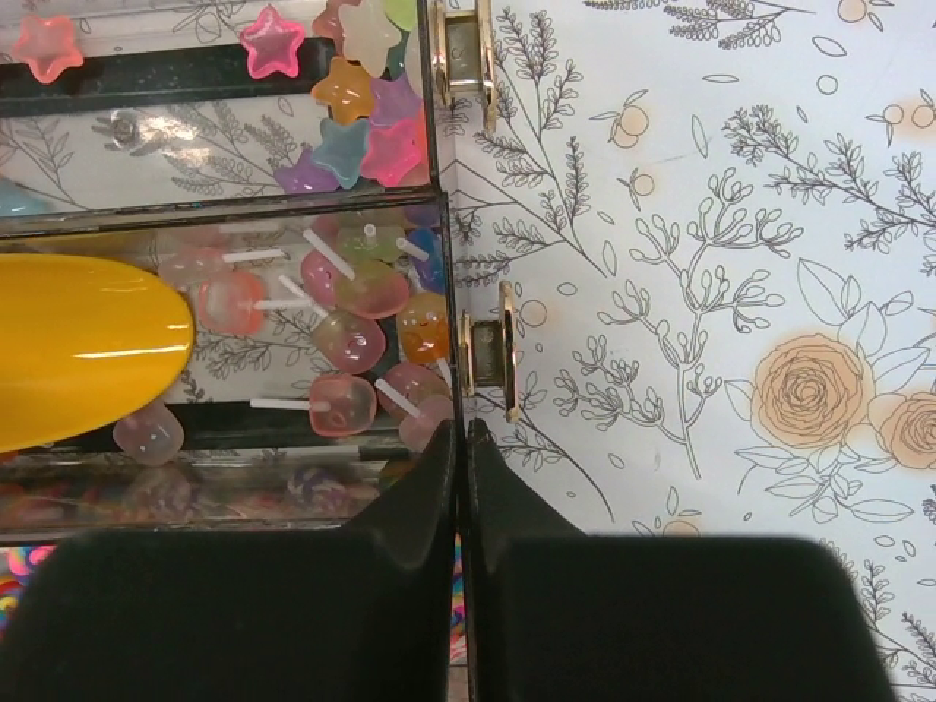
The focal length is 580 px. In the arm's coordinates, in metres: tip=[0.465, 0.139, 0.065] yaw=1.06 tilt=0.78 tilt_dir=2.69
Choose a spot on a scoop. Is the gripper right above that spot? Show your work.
Scoop: pixel (111, 329)
Spot straight below the gripper: (473, 398)
Offset right in the image: about -0.122 m
Offset up in the image: about 0.023 m
Image right, in the arm's axes = (cos(yaw), sin(yaw)) = (cos(1.06), sin(1.06)) = (0.489, 0.872)
Image up, in the arm's axes = (-sin(yaw), cos(yaw)) = (-0.872, 0.489)
Move = offset right * image right + offset up * image up = -0.122 * (0.489, 0.872) + 0.023 * (-0.872, 0.489) = (-0.080, -0.095) m
Target = tip + move = (0.465, 0.139) + (-0.080, -0.095) = (0.385, 0.044) m
Length of the move = sqrt((-0.080)^2 + (-0.095)^2) = 0.124 m
Lined up (within 0.02 m)? 0.124 >= 0.02, so no
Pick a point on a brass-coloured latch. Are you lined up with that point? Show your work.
Brass-coloured latch: pixel (486, 340)
Spot straight below the gripper: (473, 398)
Offset right in the image: about 0.005 m
Offset up in the image: about 0.024 m
Image right, in the arm's axes = (cos(yaw), sin(yaw)) = (cos(1.06), sin(1.06)) = (0.489, 0.872)
Image up, in the arm's axes = (-sin(yaw), cos(yaw)) = (-0.872, 0.489)
Move = offset right * image right + offset up * image up = 0.005 * (0.489, 0.872) + 0.024 * (-0.872, 0.489) = (-0.018, 0.016) m
Target = tip + move = (0.465, 0.139) + (-0.018, 0.016) = (0.447, 0.155) m
Length of the move = sqrt((-0.018)^2 + 0.016^2) = 0.024 m
Lined up (within 0.02 m)? 0.024 >= 0.02, so no
